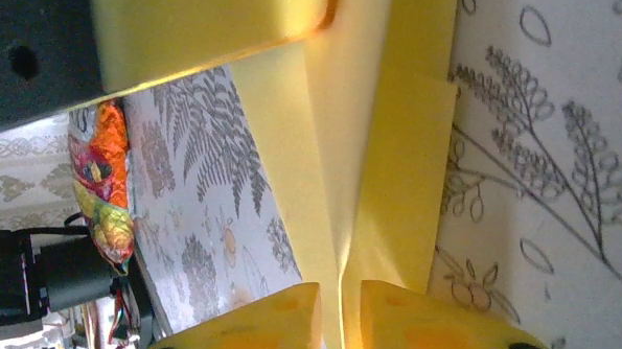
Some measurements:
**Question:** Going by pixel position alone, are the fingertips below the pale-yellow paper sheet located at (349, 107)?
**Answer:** Yes

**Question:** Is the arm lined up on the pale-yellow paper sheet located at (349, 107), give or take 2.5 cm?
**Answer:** No

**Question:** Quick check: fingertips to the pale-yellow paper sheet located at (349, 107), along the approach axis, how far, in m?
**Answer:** 0.016 m

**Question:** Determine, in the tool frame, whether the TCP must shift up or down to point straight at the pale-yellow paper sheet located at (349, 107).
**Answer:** Up

